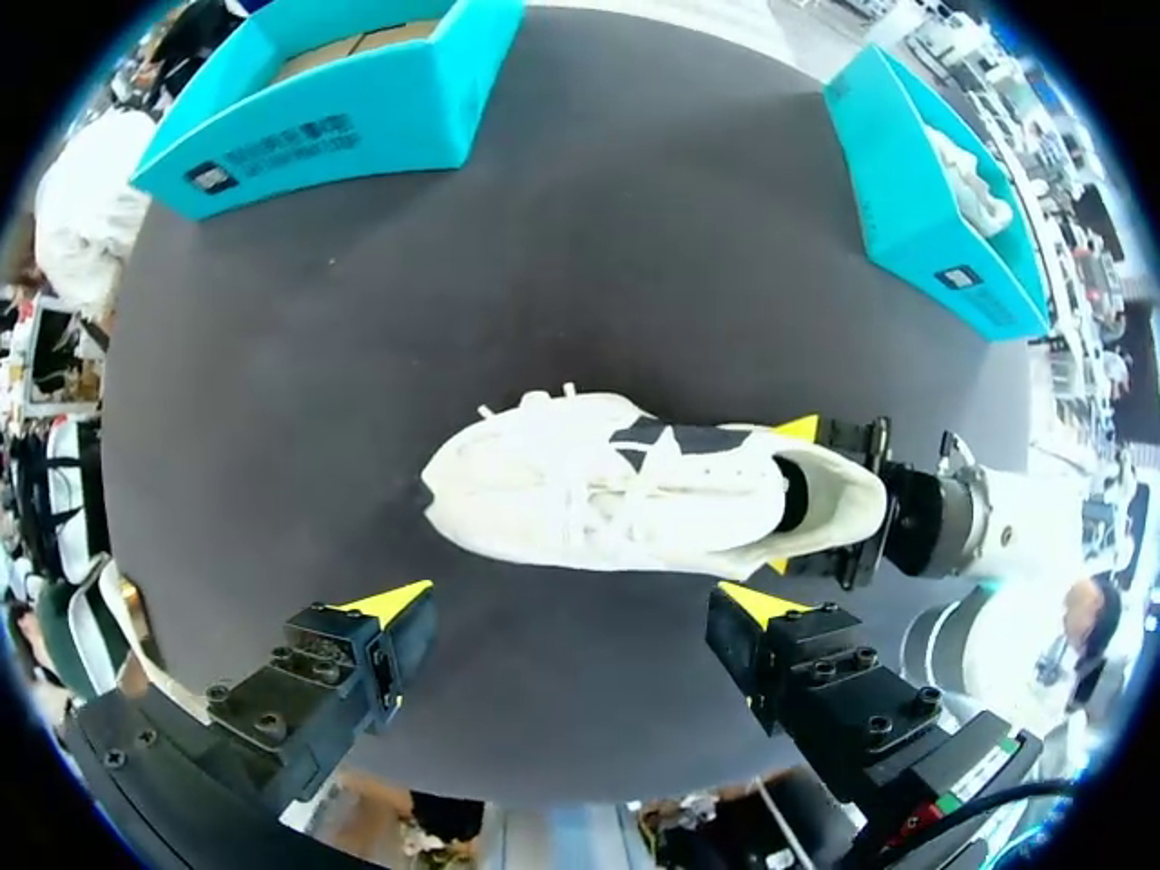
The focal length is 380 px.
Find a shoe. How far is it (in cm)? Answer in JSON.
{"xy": [566, 481], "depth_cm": 20.0}
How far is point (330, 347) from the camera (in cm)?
25.3
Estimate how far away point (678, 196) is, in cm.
26.8
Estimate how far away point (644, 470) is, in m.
0.20
